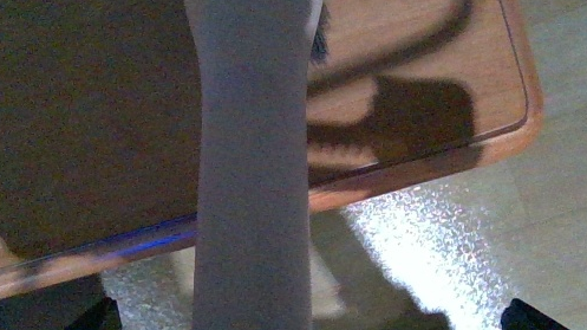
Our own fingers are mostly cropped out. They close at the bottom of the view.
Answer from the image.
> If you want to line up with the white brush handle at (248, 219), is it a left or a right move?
left
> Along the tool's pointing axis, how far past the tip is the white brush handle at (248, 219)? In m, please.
0.010 metres
